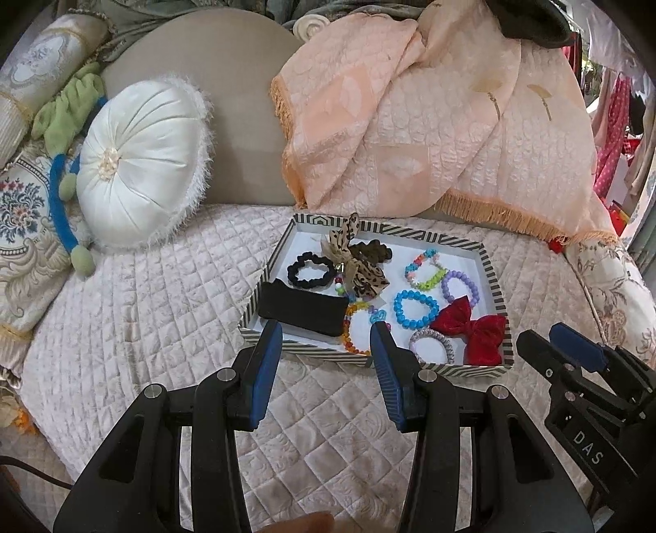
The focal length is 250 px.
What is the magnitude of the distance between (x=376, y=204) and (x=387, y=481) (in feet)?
1.409

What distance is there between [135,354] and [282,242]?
276mm

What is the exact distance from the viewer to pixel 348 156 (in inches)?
16.09

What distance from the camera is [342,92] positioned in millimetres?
350

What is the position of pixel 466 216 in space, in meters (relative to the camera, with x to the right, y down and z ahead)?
(0.279, -0.103, 0.436)

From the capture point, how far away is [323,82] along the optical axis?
1.176 feet

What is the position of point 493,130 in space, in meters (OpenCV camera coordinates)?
(0.305, -0.251, 0.332)

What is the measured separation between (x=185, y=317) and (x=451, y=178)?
48.3 centimetres

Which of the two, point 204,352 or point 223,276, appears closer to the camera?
point 204,352

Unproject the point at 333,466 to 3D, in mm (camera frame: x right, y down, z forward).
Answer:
(9, 190, 189)

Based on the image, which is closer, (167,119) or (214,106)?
(167,119)

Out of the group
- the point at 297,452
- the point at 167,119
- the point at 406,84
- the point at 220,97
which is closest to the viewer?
the point at 297,452

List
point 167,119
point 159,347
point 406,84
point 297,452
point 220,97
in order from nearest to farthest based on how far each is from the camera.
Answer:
point 297,452 < point 159,347 < point 167,119 < point 406,84 < point 220,97

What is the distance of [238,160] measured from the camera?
487mm

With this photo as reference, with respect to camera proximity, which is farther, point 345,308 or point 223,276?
point 223,276

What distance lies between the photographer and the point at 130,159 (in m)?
0.337

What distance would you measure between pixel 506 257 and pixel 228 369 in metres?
0.504

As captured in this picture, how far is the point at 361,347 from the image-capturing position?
285 millimetres

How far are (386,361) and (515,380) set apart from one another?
29.0 cm

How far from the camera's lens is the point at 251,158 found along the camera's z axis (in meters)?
0.484

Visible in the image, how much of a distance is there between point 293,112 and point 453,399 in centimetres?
47.6

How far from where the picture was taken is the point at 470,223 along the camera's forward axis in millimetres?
466

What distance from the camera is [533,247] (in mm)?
428
